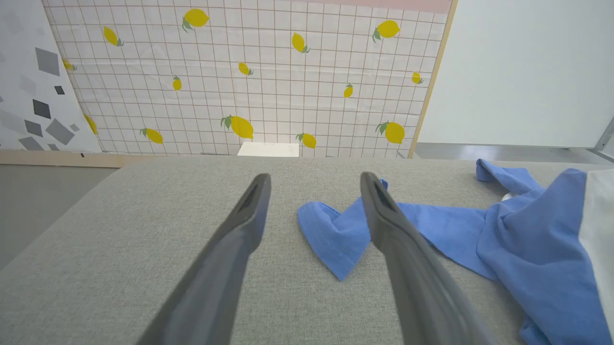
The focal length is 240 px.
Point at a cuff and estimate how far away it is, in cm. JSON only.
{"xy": [335, 239], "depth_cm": 22.7}
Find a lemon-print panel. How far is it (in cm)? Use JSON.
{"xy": [264, 71], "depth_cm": 81.5}
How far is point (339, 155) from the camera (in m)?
0.997
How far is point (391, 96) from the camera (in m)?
0.870
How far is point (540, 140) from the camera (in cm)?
119.6
